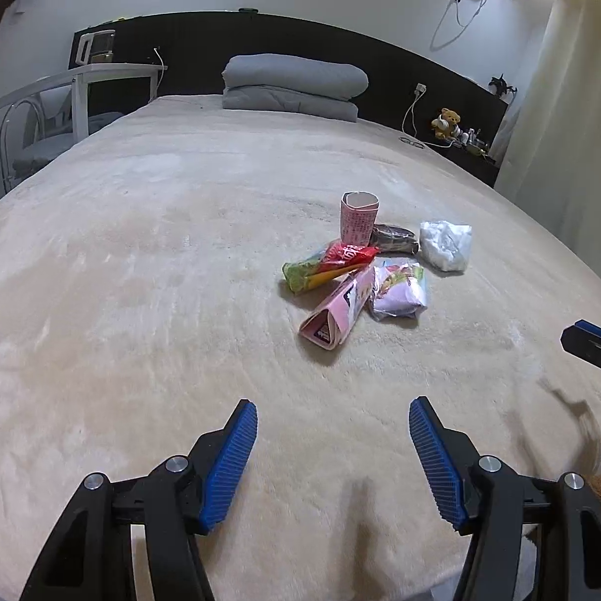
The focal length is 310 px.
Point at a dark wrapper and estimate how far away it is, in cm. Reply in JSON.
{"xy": [395, 238], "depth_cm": 29.3}
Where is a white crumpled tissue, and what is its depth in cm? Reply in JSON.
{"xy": [446, 244], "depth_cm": 27.9}
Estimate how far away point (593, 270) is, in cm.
106.8
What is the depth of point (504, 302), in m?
0.315
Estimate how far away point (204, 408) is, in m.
0.155
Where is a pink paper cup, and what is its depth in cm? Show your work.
Pixel: (359, 217)
Edge pixels: (339, 217), (375, 220)
Apparent size = sqrt((375 - 339)^2 + (220 - 217)^2) = 36 px
True size ≈ 3.1 cm
Distance from the camera = focal length * true size / apparent size = 310 * 3.1 / 36 = 26.7 cm
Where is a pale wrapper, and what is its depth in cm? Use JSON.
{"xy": [397, 294], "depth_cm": 23.1}
